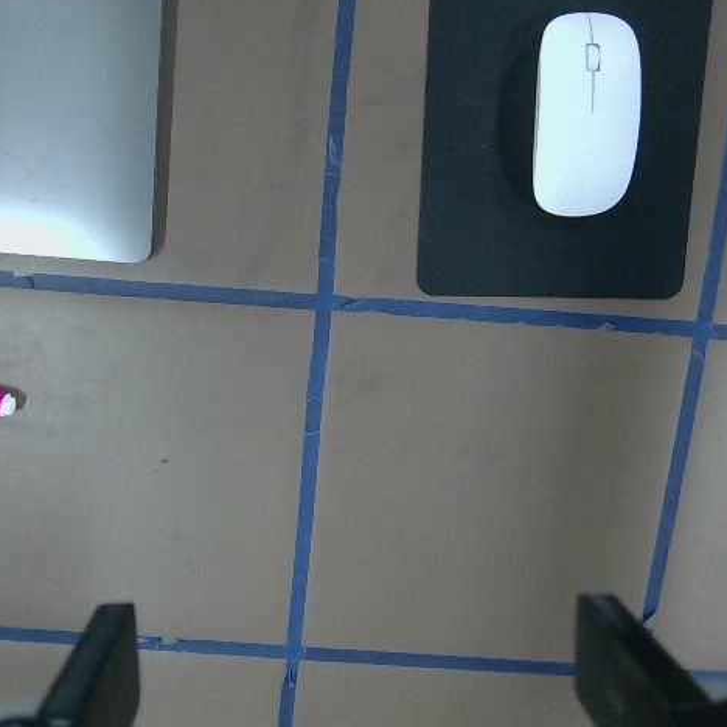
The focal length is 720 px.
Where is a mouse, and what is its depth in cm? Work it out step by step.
Position in the image: (586, 128)
Edges: (582, 216), (593, 12)
Apparent span = sqrt((593 - 582)^2 + (216 - 12)^2) = 204 px
Real span: about 11.3 cm
Distance = focal length * real span / apparent span = 720 * 11.3 / 204 = 39.9 cm
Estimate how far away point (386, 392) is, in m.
0.456
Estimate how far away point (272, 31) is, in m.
0.414
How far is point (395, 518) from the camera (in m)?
0.472
